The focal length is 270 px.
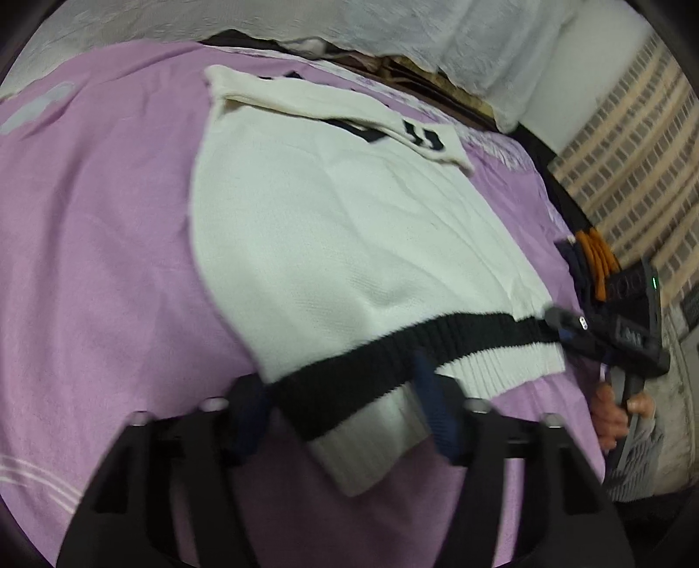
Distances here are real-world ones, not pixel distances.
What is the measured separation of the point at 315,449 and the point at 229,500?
0.186 ft

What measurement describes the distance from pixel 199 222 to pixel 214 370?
7.4 cm

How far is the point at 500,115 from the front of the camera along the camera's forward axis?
2.249ft

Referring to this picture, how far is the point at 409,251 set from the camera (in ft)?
0.544

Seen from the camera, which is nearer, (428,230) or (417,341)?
(417,341)

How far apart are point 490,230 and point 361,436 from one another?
252 mm

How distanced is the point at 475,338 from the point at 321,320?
9.0cm

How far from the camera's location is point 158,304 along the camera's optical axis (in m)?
0.097

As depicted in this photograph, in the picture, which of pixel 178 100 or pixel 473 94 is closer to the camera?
pixel 178 100

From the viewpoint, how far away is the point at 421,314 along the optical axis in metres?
0.135

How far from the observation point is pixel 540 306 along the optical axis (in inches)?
8.30

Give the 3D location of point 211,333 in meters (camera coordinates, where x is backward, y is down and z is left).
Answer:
(-0.102, 0.019, 0.057)

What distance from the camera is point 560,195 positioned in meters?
0.617

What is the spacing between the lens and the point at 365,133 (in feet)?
0.922

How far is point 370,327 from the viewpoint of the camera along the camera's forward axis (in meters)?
0.122

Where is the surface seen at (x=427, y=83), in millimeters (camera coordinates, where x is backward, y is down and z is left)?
(-592, -598, -239)

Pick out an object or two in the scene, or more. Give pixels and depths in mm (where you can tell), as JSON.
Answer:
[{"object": "small white knit sweater", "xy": [331, 227], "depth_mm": 147}, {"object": "patterned wall", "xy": [629, 174]}, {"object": "purple bed cover", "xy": [101, 244]}, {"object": "white lace cloth", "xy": [393, 31]}]

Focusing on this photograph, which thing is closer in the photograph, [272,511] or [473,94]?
[272,511]
